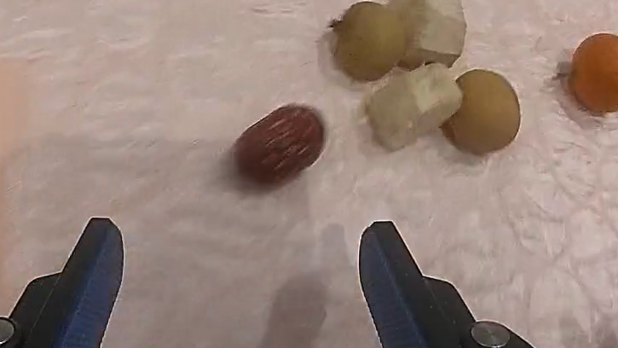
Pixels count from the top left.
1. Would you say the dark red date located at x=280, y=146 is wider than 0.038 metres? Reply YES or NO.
NO
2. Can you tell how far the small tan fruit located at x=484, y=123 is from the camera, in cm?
15.8 centimetres
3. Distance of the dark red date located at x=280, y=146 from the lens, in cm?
14.5 centimetres
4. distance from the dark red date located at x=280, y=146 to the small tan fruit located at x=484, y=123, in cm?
7.0 centimetres
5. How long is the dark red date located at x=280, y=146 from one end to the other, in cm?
2.8 centimetres
